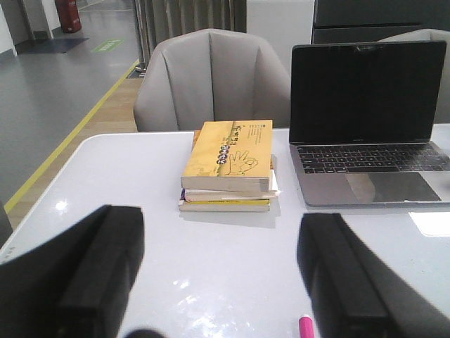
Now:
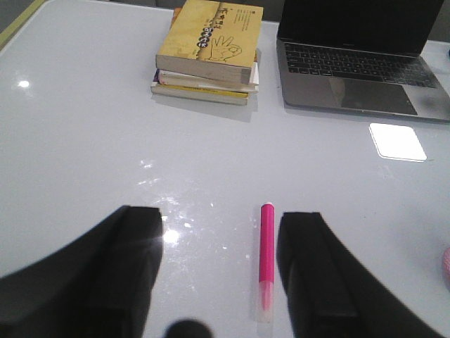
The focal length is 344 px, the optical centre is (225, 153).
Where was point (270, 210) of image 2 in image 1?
[308, 324]
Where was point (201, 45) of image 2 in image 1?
[220, 162]
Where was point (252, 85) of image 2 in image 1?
[271, 192]
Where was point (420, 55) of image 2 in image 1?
[431, 140]
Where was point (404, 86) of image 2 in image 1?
[421, 172]
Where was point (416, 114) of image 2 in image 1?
[440, 200]
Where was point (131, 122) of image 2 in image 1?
[163, 243]
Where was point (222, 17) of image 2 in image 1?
[236, 134]
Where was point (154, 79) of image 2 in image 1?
[181, 198]
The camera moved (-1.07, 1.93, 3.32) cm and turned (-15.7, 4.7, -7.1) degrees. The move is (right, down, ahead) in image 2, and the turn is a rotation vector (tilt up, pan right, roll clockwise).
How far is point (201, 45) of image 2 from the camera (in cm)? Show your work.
In image 1: (220, 162)
Lens distortion: small
With the camera's turn undone = (220, 162) rotated by (15.7, -4.7, 7.1) degrees = (196, 63)
Parallax in y = 63 − 45 = 18 px
Pixels from centre = 63 − 153 = -90 px
Depth = (focal length × move down − pixels from centre × move ahead) / parallax = (344 × 1.93 − (-90) × 3.32) / 18 = (663.92 − (-298.8)) / 18 = 962.72 / 18 = 53.5 cm
